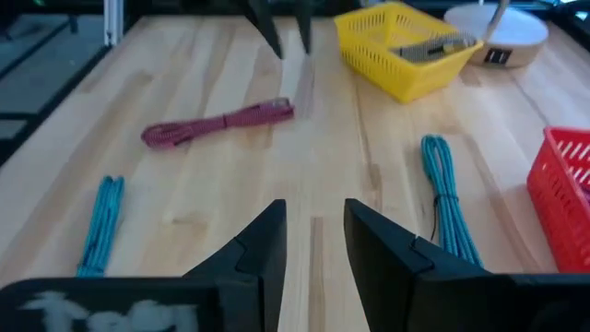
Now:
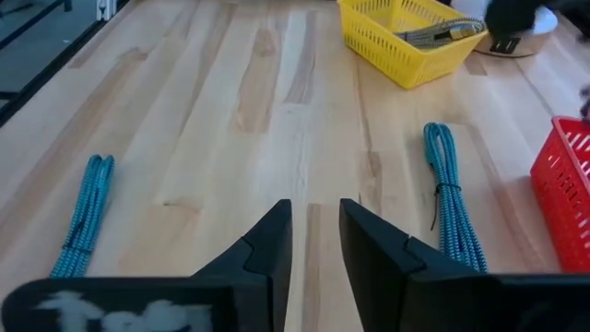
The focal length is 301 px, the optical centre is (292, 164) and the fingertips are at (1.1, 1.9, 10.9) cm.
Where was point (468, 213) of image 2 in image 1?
[466, 223]
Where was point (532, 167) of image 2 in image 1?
[528, 176]
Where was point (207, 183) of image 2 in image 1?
[214, 199]
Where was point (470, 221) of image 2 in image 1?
[469, 231]
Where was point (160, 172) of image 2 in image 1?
[169, 191]
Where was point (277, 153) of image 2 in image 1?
[280, 168]
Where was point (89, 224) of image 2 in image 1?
[102, 243]
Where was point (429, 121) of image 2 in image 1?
[426, 133]
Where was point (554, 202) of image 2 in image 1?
[550, 209]
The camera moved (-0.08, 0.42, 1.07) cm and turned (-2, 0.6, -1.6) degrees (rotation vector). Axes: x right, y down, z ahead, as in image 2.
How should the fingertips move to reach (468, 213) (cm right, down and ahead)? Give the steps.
Match in image 1: (466, 223)
Lens distortion: small
Without the rotation = (466, 223) rotated by (2, -0.6, 1.6) degrees = (459, 217)
Parallax in x = 459 - 468 = -9 px, too small to triangulate
Depth ≈ 24.9 cm
Right of the camera ≈ 14.7 cm
Down from the camera ≈ 4.0 cm
Offset = (right, down, depth) - fingertips = (14.7, 4.0, 24.9) - (1.1, 1.9, 10.9) = (13.6, 2.1, 14.0) cm
Would the fingertips close on that exact spot? no
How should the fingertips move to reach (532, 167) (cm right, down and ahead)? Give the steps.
Match in image 1: (528, 176)
Lens distortion: small
Without the rotation = (528, 176) rotated by (2, -0.6, 1.6) degrees = (522, 172)
Parallax in x = 522 - 532 = -10 px
Pixels from centre = 522 - 292 = 230 px
Depth = (focal length · move right - pixels from centre · move ahead) / parallax = (301 · (-0.08) - 230 · 1.07) / (-10) = (-24.08 - 246.1) / (-10) = -270.18 / (-10) = 27.0 cm
Right of the camera ≈ 21.8 cm
Down from the camera ≈ 0.2 cm
Offset = (right, down, depth) - fingertips = (21.8, 0.2, 27.0) - (1.1, 1.9, 10.9) = (20.7, -1.7, 16.1) cm
Would the fingertips close on that exact spot? no
